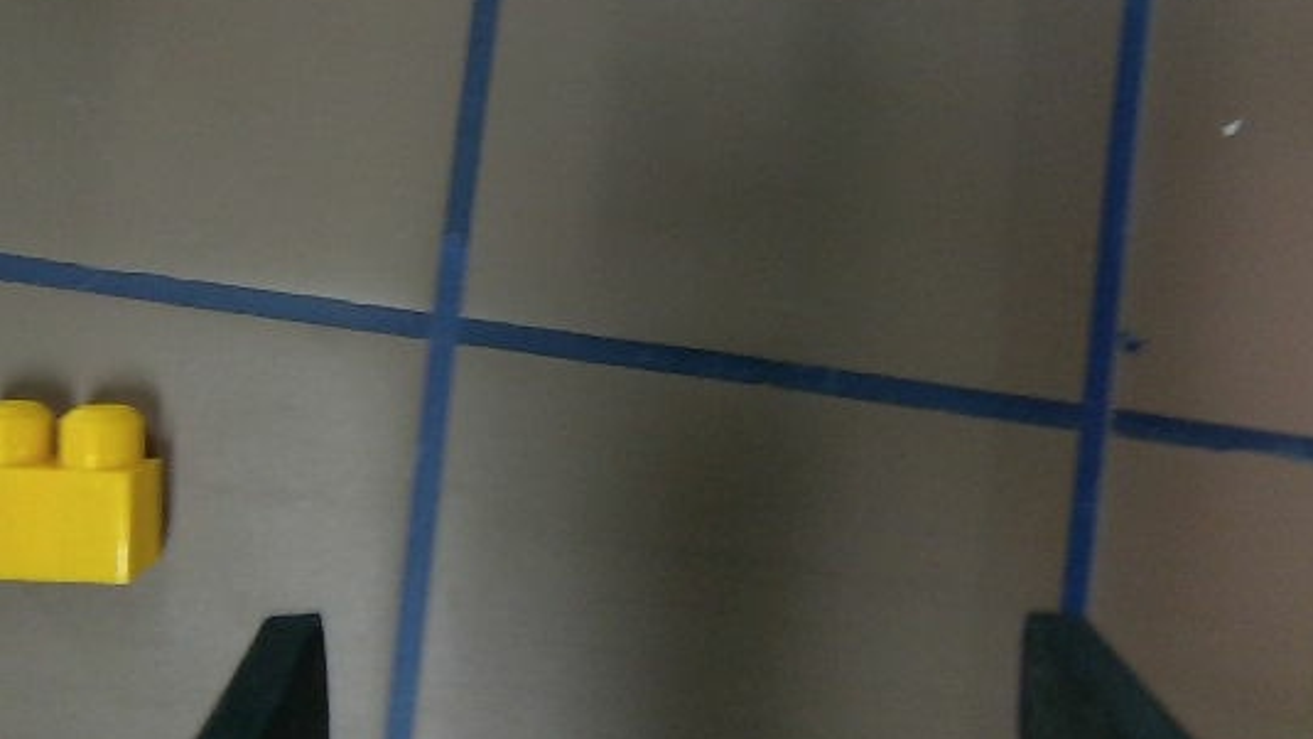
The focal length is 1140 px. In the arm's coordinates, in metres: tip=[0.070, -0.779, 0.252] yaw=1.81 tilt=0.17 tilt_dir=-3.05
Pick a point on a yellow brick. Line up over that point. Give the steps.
Yellow brick: pixel (55, 494)
Spot straight below the gripper: (617, 417)
Offset right in the image ~ -0.189 m
Offset up in the image ~ -0.018 m
Image right, in the arm's axes = (cos(yaw), sin(yaw)) = (cos(1.81), sin(1.81)) = (-0.237, 0.972)
Image up, in the arm's axes = (-sin(yaw), cos(yaw)) = (-0.972, -0.237)
Move = offset right * image right + offset up * image up = -0.189 * (-0.237, 0.972) + (-0.018) * (-0.972, -0.237) = (0.062, -0.179) m
Goal = tip + move = (0.070, -0.779) + (0.062, -0.179) = (0.132, -0.958) m
Distance to move = sqrt(0.062**2 + (-0.179)**2) = 0.189 m
Lined up before moving (within 0.02 m)? 0.189 >= 0.02, so no
